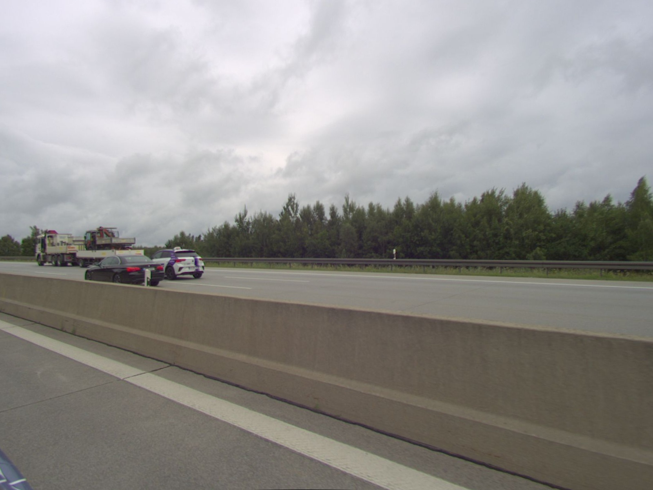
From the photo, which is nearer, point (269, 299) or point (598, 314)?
point (598, 314)

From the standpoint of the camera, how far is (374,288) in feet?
50.0

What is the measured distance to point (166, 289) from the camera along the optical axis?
45.9 ft

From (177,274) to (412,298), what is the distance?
25.6 feet

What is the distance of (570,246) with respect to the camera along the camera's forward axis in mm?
46719

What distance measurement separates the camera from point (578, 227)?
47.5 meters

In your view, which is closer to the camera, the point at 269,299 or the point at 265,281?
the point at 269,299

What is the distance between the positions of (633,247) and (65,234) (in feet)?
198

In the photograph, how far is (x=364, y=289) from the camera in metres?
15.0

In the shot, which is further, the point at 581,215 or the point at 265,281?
the point at 581,215

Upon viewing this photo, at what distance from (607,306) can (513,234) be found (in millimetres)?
47482

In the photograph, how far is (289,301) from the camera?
38.7ft

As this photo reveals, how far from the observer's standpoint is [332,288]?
15362 mm

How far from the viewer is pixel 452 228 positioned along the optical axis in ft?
178

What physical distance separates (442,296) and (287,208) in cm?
6840

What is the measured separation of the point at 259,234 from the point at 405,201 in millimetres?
28445

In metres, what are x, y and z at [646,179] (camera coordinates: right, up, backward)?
(34.37, 6.88, -45.53)

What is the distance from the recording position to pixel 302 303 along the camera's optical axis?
11384 mm

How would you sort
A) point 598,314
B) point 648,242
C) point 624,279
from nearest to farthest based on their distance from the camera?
1. point 598,314
2. point 624,279
3. point 648,242

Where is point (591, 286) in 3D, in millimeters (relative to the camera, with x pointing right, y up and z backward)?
(9253, -1415, -14700)

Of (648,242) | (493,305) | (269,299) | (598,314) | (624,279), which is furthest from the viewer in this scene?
(648,242)

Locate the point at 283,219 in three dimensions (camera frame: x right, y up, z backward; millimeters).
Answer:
(-8224, 4666, -77061)

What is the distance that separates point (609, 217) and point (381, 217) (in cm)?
2839
